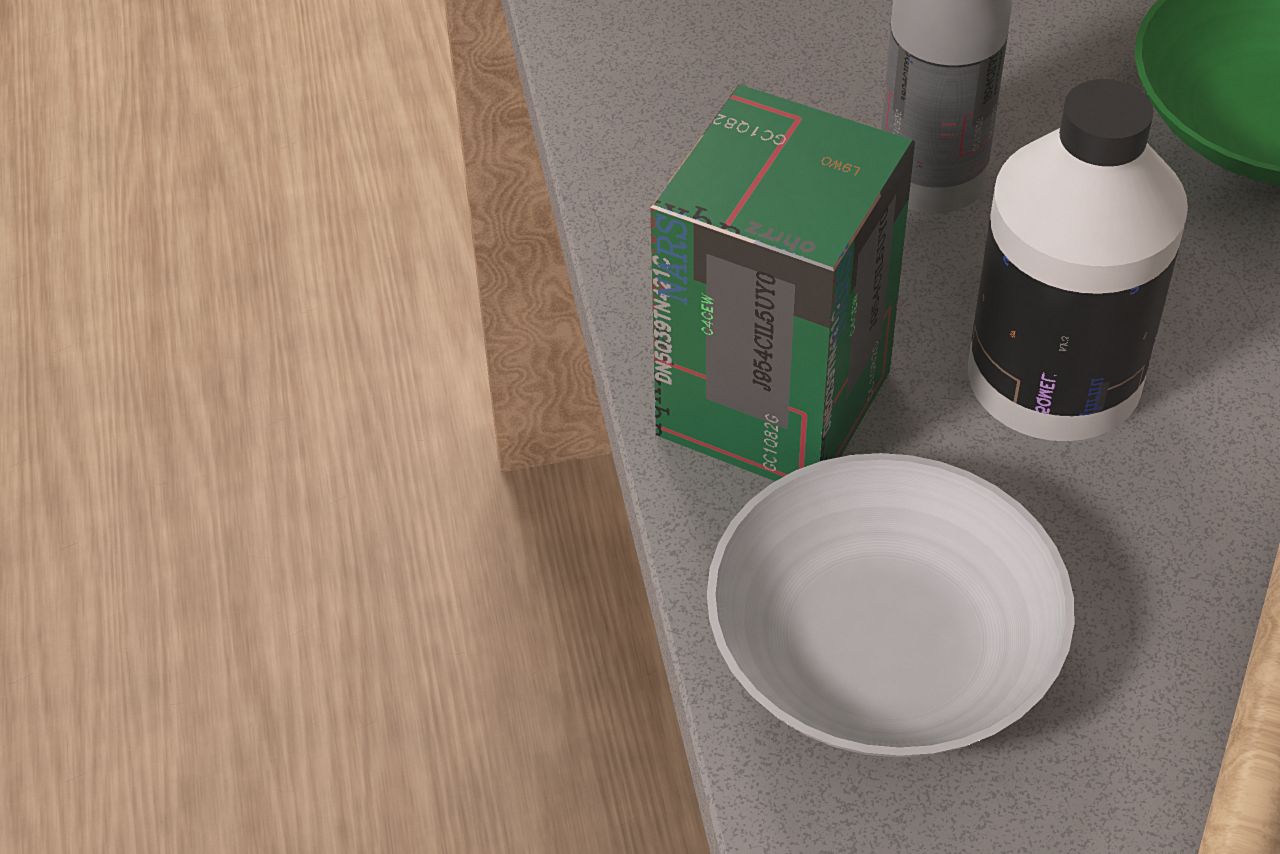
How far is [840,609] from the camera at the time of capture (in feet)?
2.44

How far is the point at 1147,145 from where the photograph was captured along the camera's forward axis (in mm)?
728

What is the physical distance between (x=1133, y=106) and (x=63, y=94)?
4.931ft

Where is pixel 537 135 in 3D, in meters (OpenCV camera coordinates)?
(-0.046, -0.131, 0.934)

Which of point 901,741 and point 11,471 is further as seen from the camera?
point 11,471

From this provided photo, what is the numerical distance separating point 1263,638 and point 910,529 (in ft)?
0.42

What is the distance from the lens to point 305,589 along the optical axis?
1.64 meters

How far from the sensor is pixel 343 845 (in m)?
1.49

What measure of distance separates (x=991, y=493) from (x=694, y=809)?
80.4 cm

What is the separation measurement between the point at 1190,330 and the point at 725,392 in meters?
0.20

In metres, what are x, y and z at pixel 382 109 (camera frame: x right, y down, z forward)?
(-0.245, -0.302, 1.988)

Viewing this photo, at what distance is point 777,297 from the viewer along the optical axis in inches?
27.93

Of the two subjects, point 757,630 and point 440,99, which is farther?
point 440,99

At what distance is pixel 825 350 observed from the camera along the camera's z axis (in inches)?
28.24

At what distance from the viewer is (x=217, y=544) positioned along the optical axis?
1665 millimetres

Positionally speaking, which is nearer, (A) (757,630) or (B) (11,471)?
(A) (757,630)

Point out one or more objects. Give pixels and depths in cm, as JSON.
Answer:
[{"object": "bowl", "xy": [890, 604], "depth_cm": 74.6}, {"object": "bottle", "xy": [1076, 269], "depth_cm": 72.5}]

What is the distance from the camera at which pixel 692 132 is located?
910 millimetres
